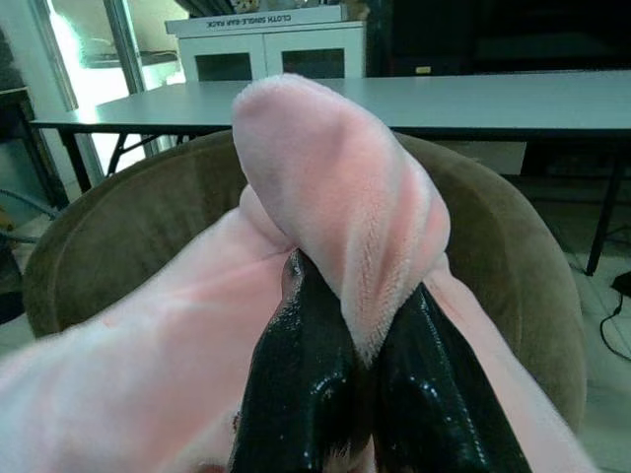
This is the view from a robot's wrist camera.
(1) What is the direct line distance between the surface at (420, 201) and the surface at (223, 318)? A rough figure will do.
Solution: 3 inches
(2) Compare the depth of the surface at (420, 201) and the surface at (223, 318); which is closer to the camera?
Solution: The surface at (420, 201)
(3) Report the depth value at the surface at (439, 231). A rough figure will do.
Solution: 3 inches
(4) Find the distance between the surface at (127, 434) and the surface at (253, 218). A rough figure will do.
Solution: 3 inches
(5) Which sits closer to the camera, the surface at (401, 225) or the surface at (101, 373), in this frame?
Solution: The surface at (401, 225)
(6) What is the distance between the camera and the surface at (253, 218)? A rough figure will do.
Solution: 5 inches
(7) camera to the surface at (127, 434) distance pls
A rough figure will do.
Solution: 4 inches
